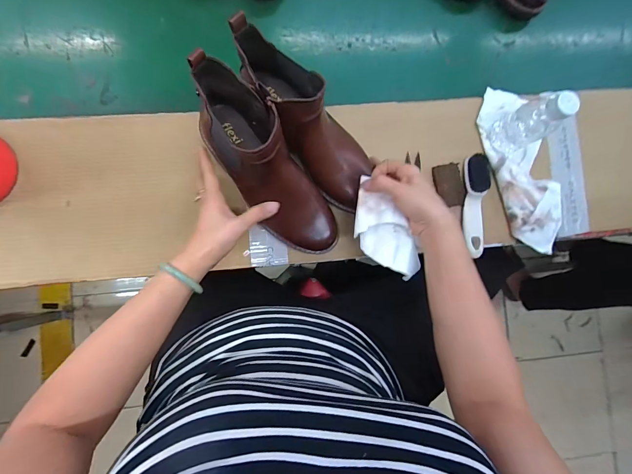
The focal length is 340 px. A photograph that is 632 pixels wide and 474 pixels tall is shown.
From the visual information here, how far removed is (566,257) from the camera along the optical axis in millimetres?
1259

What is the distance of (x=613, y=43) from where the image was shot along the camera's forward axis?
62.1 cm

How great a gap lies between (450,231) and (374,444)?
0.855 feet

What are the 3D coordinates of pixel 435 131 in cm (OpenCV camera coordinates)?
(19.5, -17.3, 55.8)

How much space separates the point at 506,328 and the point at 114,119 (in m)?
1.451

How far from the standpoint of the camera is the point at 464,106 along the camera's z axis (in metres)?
0.560

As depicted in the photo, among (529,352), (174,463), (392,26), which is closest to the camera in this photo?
(174,463)

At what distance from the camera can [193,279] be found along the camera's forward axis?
0.390 m

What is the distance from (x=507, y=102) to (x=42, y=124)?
28.32 inches

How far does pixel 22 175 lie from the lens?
1.618 ft

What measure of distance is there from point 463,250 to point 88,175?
0.525 meters

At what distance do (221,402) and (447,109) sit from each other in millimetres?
536

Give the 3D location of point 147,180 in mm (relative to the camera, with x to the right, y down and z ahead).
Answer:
(-247, -82, 497)

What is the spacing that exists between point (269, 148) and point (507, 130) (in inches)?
15.39

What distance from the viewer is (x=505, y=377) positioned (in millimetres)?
364

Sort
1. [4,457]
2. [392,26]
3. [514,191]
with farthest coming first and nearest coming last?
1. [392,26]
2. [514,191]
3. [4,457]

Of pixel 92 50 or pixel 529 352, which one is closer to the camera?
pixel 92 50

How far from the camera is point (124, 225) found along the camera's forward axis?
50.7 centimetres

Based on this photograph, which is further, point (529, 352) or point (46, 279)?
point (529, 352)

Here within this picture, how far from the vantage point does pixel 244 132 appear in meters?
0.496

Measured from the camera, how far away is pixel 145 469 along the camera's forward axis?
0.195 metres

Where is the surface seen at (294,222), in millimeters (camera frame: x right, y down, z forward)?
(-32, -22, 499)

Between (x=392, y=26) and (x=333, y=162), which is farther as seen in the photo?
(x=392, y=26)
